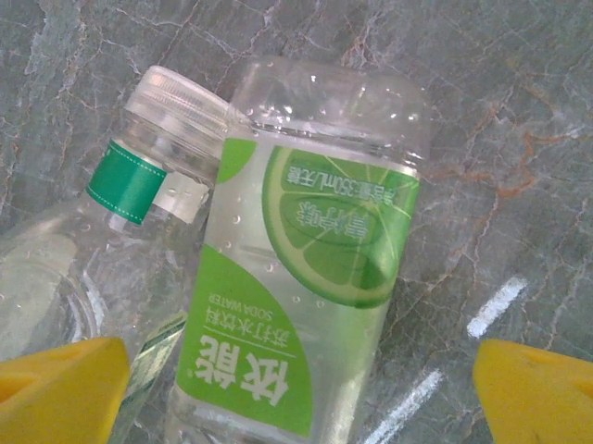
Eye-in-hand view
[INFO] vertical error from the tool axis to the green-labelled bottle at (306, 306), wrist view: Up: 0.5 in.
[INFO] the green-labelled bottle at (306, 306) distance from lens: 3.6 in.
